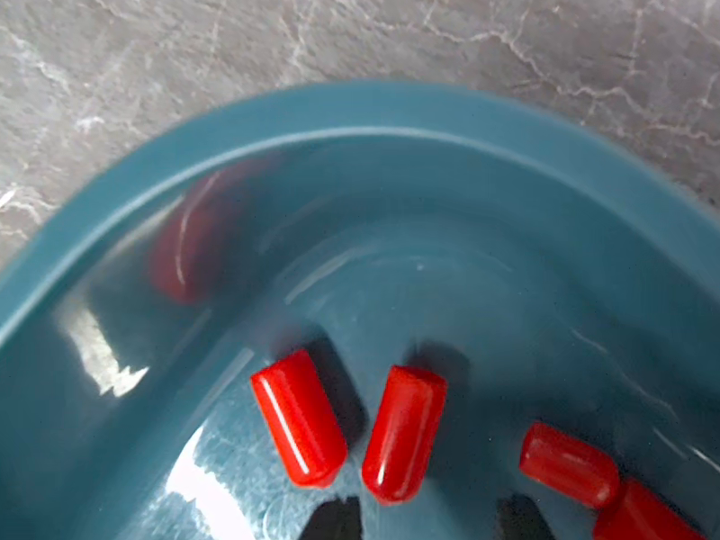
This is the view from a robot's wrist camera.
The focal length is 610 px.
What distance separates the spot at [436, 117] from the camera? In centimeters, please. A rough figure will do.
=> Along the camera's viewing axis, the spot at [436, 117] is 6 cm out.
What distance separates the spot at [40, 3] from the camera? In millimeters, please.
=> From where the picture was taken, the spot at [40, 3] is about 140 mm away.
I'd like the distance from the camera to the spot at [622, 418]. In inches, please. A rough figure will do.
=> The spot at [622, 418] appears at a camera distance of 5 in.
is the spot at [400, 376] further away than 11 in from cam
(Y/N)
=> N
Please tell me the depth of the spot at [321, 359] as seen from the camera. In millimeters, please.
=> Relative to the camera, the spot at [321, 359] sits at a depth of 127 mm.
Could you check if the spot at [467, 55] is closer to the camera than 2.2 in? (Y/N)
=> N
